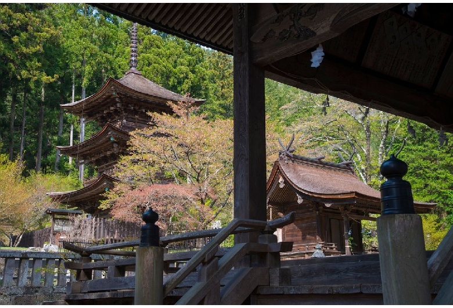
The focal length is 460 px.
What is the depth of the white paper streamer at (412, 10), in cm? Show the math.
Endpoints: (402, 12), (421, 3)
Physical size ≈ 18.2 cm
Size in the image = √((421 − 402)² + (12 − 3)²) = 21 px
Depth = focal length × physical size / size in the image = 460 × 18.2 / 21 = 398.7 cm
